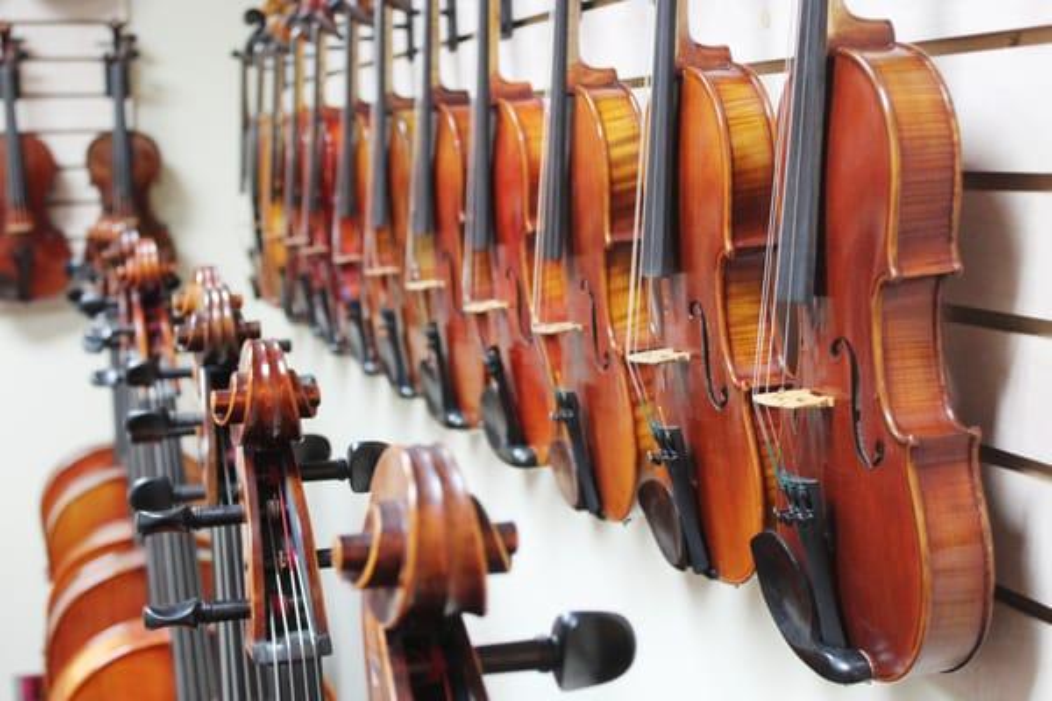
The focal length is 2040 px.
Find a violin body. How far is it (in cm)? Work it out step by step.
Position in the image: (891, 372)
Opposite edges: (881, 25), (907, 672)
Size in the image = √((907 - 881)² + (672 - 25)²) = 648 px
Physical size ≈ 33.5 cm
Depth = focal length · physical size / size in the image = 2040 · 33.5 / 648 = 105.5 cm
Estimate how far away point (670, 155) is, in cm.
122.6
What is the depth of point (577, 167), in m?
1.394
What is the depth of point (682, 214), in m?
1.229
